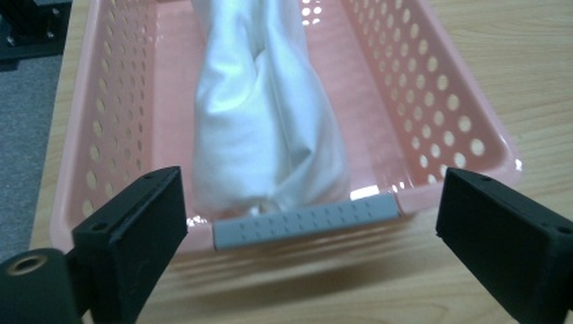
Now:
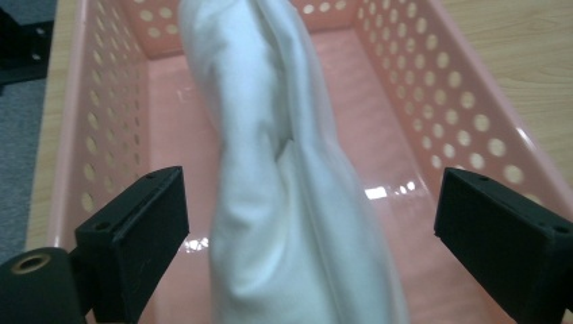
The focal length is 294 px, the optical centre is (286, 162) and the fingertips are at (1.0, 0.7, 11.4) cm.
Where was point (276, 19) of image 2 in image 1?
out of view
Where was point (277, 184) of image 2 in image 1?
[250, 62]
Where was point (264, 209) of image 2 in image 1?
[237, 68]
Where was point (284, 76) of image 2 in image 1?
out of view
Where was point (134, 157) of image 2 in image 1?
[141, 78]
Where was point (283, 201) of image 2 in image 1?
[254, 74]
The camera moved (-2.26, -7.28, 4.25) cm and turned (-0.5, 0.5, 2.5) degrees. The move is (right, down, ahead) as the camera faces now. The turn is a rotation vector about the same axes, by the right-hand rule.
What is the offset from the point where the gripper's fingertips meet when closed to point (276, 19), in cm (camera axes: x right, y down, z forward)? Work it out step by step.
Match in image 1: out of view, so can't triangulate
Estimated depth ≈ 15.6 cm
Right of the camera = (x - centre x) × depth / focal length = (276 - 286) × 15.6 / 294 = -0.5 cm
Down from the camera = (y - centre y) × depth / focal length = (19 - 162) × 15.6 / 294 = -7.6 cm
Offset = (right, down, depth) - fingertips = (-0.5, -7.6, 15.6) - (1.0, 0.7, 11.4) = (-1.5, -8.3, 4.2) cm
Between the fingers? no
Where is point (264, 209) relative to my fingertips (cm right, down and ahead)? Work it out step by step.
Match in image 1: (237, 68)
Lens distortion: small
Without the rotation = (237, 68) rotated by (0.5, -0.5, -2.5) degrees = (230, 67)
Parallax in y = 67 - 209 = -142 px
Pixels from centre = 67 - 162 = -95 px
Depth = (focal length × move down - pixels from centre × move ahead) / parallax = (294 × (-7.28) - (-95) × 4.25) / (-142) = (-2140.32 - (-403.75)) / (-142) = -1736.57 / (-142) = 12.2 cm
Right of the camera = (x - centre x) × depth / focal length = (264 - 286) × 12.2 / 294 = -0.9 cm
Down from the camera = (y - centre y) × depth / focal length = (209 - 162) × 12.2 / 294 = 2.0 cm
Offset = (right, down, depth) - fingertips = (-0.9, 2.0, 12.2) - (1.0, 0.7, 11.4) = (-1.9, 1.3, 0.8) cm
Between the fingers? maybe
